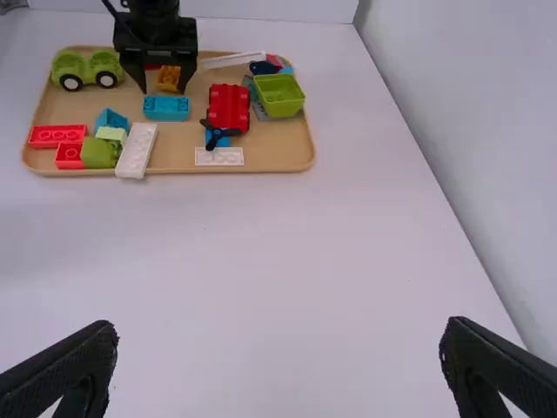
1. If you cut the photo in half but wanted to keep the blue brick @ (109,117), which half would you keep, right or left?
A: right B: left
B
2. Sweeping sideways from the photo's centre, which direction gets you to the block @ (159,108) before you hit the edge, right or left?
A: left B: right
A
